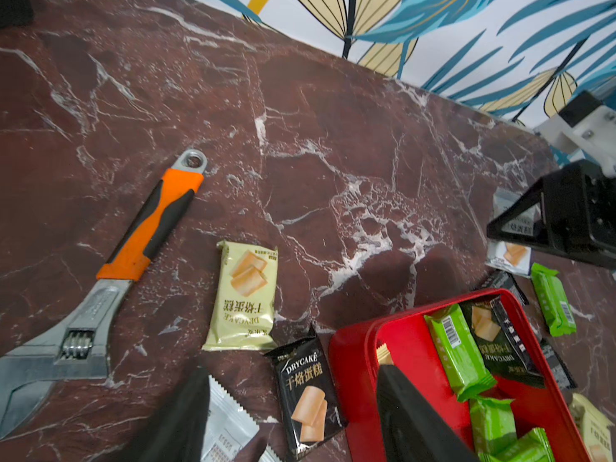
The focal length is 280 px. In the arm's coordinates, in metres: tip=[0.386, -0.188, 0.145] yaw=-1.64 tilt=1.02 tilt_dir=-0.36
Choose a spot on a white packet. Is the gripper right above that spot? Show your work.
White packet: at (232, 429)
Where the gripper would land: (214, 376)
Gap right in the image ~ 0.013 m
Gap up in the image ~ -0.028 m
Image right, in the arm's axes = (cos(yaw), sin(yaw)) = (cos(-1.64), sin(-1.64)) = (-0.069, -0.998)
Image up, in the arm's axes = (-sin(yaw), cos(yaw)) = (0.998, -0.069)
Move = gap right * image right + gap up * image up = 0.013 * (-0.069, -0.998) + (-0.028) * (0.998, -0.069) = (-0.029, -0.011) m
Goal = tip + move = (0.386, -0.188) + (-0.029, -0.011) = (0.357, -0.199) m
Length of the move = sqrt((-0.029)**2 + (-0.011)**2) = 0.031 m
Lined up (within 0.02 m)? 0.031 >= 0.02, so no
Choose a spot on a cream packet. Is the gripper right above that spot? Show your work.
Cream packet: at (241, 324)
Where the gripper would land: (214, 376)
Gap right in the image ~ 0.012 m
Gap up in the image ~ 0.031 m
Image right, in the arm's axes = (cos(yaw), sin(yaw)) = (cos(-1.64), sin(-1.64)) = (-0.069, -0.998)
Image up, in the arm's axes = (-sin(yaw), cos(yaw)) = (0.998, -0.069)
Move = gap right * image right + gap up * image up = 0.012 * (-0.069, -0.998) + 0.031 * (0.998, -0.069) = (0.030, -0.014) m
Goal = tip + move = (0.386, -0.188) + (0.030, -0.014) = (0.416, -0.202) m
Length of the move = sqrt(0.030**2 + (-0.014)**2) = 0.033 m
Lined up (within 0.02 m)? 0.033 >= 0.02, so no
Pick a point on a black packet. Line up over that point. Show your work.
Black packet: at (299, 357)
Where the gripper would land: (214, 376)
Gap right in the image ~ 0.056 m
Gap up in the image ~ 0.012 m
Image right, in the arm's axes = (cos(yaw), sin(yaw)) = (cos(-1.64), sin(-1.64)) = (-0.069, -0.998)
Image up, in the arm's axes = (-sin(yaw), cos(yaw)) = (0.998, -0.069)
Move = gap right * image right + gap up * image up = 0.056 * (-0.069, -0.998) + 0.012 * (0.998, -0.069) = (0.008, -0.057) m
Goal = tip + move = (0.386, -0.188) + (0.008, -0.057) = (0.394, -0.245) m
Length of the move = sqrt(0.008**2 + (-0.057)**2) = 0.058 m
Lined up before moving (within 0.02 m)? 0.058 >= 0.02, so no
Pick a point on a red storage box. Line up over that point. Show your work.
Red storage box: at (539, 406)
Where the gripper would land: (214, 376)
Gap right in the image ~ 0.292 m
Gap up in the image ~ -0.023 m
Image right, in the arm's axes = (cos(yaw), sin(yaw)) = (cos(-1.64), sin(-1.64)) = (-0.069, -0.998)
Image up, in the arm's axes = (-sin(yaw), cos(yaw)) = (0.998, -0.069)
Move = gap right * image right + gap up * image up = 0.292 * (-0.069, -0.998) + (-0.023) * (0.998, -0.069) = (-0.043, -0.290) m
Goal = tip + move = (0.386, -0.188) + (-0.043, -0.290) = (0.343, -0.478) m
Length of the move = sqrt((-0.043)**2 + (-0.290)**2) = 0.293 m
Lined up before moving (within 0.02 m)? 0.293 >= 0.02, so no
